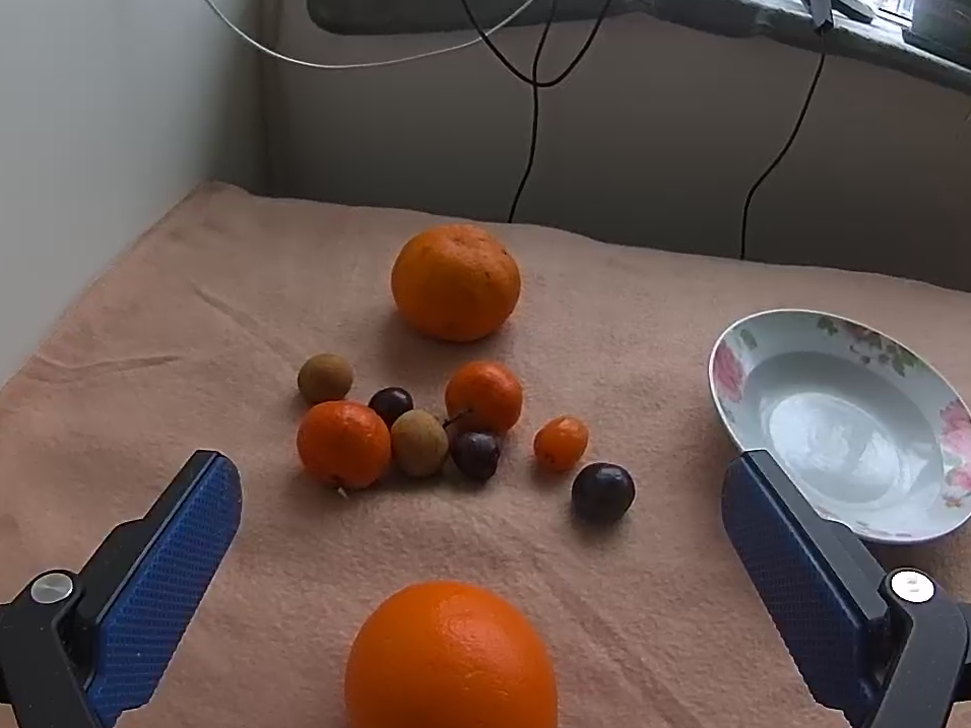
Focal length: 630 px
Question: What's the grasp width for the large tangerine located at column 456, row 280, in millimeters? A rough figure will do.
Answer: Roughly 71 millimetres.

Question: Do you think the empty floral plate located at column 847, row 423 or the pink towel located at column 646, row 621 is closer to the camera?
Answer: The pink towel.

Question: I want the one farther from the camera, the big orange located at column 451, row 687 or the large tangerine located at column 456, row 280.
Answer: The large tangerine.

